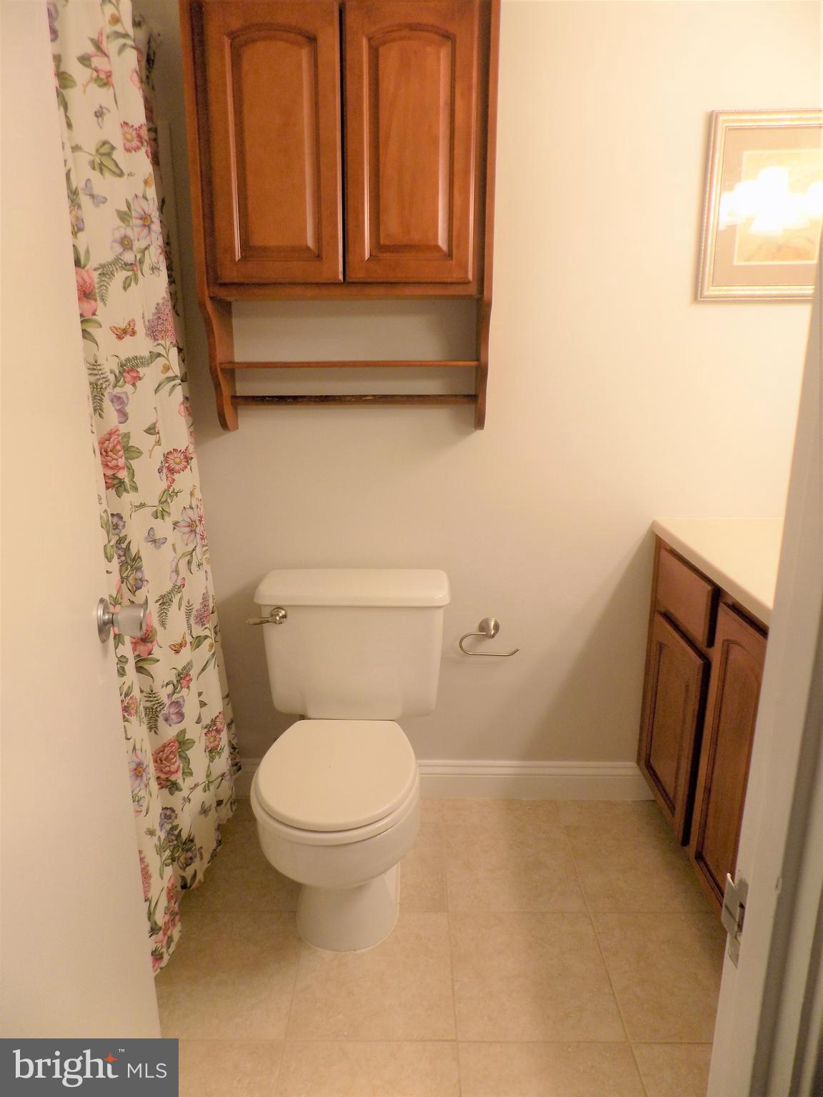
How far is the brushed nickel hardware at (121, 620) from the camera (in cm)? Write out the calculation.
Endpoints: (95, 619), (147, 619)
Real span ≈ 7.5 cm
Apparent span = 147 − 95 = 52 px
Focal length ≈ 730 px
Distance = focal length × real span / apparent span = 730 × 7.5 / 52 = 105.3 cm
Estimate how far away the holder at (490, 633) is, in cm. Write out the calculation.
Endpoints: (458, 648), (519, 649)
Real span ≈ 16.5 cm
Apparent span = √((519 − 458)² + (649 − 648)²) = 61 px
Distance = focal length × real span / apparent span = 730 × 16.5 / 61 = 197.5 cm
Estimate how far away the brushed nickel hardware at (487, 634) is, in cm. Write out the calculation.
Endpoints: (458, 649), (519, 649)
Real span ≈ 16.5 cm
Apparent span = 519 − 458 = 61 px
Distance = focal length × real span / apparent span = 730 × 16.5 / 61 = 197.5 cm
